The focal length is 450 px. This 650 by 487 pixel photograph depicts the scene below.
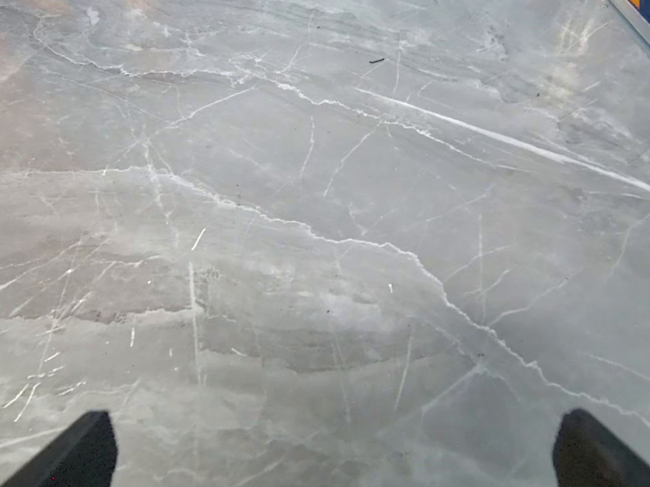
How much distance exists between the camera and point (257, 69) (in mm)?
283

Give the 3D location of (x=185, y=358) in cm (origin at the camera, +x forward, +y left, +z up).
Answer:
(18.8, 5.5, -4.1)

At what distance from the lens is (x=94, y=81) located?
28.2 cm

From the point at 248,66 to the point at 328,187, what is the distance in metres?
0.110

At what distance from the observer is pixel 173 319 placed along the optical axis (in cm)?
19.7

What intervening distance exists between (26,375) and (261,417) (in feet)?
0.308

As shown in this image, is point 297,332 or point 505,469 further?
point 297,332

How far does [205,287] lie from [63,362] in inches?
2.31

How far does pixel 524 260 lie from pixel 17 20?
37.6 centimetres

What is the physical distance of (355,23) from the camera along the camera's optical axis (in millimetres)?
307

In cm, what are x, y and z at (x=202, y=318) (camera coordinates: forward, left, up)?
(19.6, 5.1, -2.8)

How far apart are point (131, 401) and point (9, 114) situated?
0.193 meters

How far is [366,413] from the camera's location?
0.175 m

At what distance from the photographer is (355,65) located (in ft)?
0.927

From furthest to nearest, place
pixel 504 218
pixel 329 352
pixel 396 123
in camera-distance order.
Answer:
pixel 396 123
pixel 504 218
pixel 329 352

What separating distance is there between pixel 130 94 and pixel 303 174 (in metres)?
0.127

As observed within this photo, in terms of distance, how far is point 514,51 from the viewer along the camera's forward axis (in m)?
0.286

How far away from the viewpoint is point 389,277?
0.664 ft

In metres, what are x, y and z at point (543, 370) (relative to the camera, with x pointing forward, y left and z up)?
(0.180, -0.084, -0.044)

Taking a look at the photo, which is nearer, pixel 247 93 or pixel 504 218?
pixel 504 218

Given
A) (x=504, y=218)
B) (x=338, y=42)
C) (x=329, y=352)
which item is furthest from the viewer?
(x=338, y=42)

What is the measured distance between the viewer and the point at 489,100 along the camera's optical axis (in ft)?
0.856

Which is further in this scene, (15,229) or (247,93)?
(247,93)
